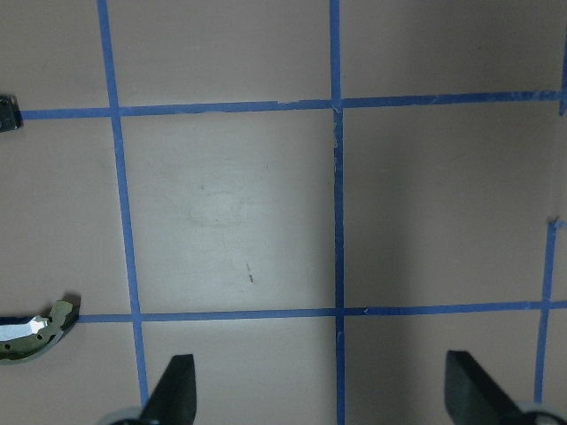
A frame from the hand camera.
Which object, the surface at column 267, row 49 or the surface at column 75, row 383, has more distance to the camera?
surface at column 75, row 383
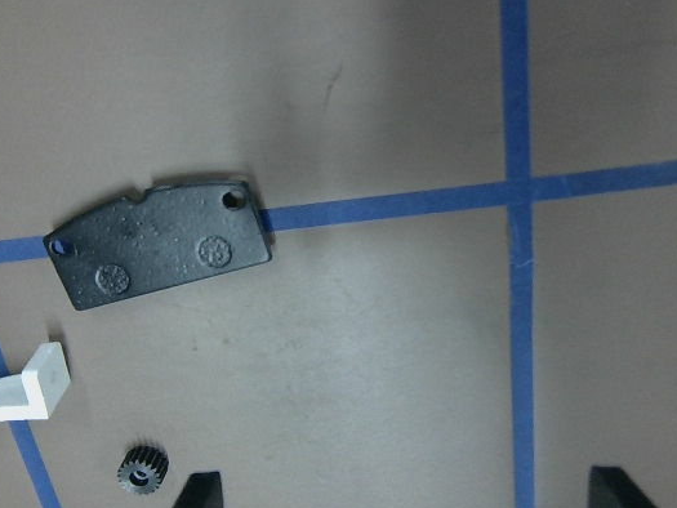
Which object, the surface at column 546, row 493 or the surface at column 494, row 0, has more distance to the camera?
surface at column 546, row 493
